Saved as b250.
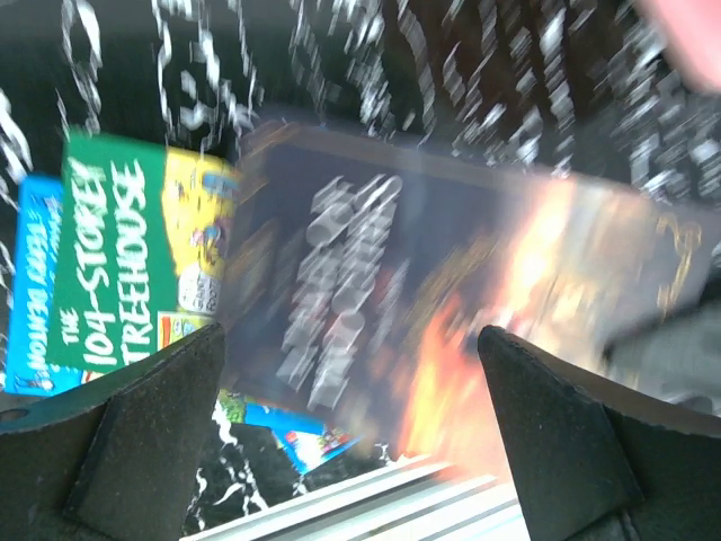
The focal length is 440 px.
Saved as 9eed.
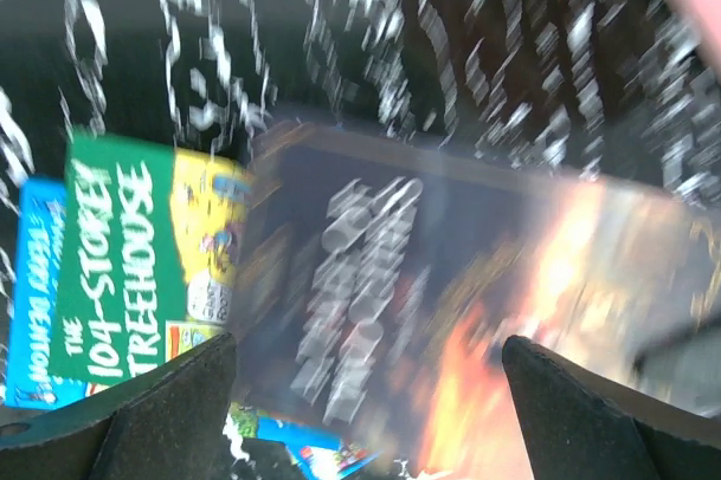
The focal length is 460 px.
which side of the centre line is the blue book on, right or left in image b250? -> Left
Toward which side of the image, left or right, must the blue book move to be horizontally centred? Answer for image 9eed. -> Right
